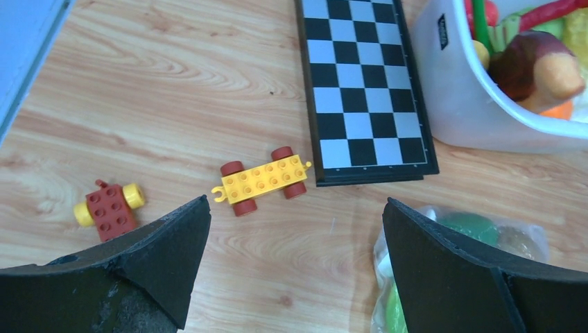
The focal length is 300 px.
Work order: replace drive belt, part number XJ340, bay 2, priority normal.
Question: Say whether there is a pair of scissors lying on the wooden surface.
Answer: No, there is no pair of scissors on the wooden surface.

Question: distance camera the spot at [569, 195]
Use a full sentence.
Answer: The range from the camera to the spot at [569, 195] is 0.473 metres.

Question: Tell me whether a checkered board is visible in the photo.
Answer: Yes, a checkered board is visible.

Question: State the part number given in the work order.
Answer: The part number is XJ340.

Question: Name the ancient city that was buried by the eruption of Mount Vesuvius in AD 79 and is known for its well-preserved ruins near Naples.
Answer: The city was Pompeii.

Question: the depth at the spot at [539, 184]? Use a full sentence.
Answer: The depth at the spot at [539, 184] is 0.466 metres.

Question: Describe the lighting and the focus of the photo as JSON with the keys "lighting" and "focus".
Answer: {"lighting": "bright and fairly even", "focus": "slightly soft"}

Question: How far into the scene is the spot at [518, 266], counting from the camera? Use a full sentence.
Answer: From the lens, the spot at [518, 266] is about 0.071 metres away.

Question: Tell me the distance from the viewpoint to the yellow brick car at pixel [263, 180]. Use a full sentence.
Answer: Judging by eye, the yellow brick car at pixel [263, 180] is 0.347 metres from the camera.

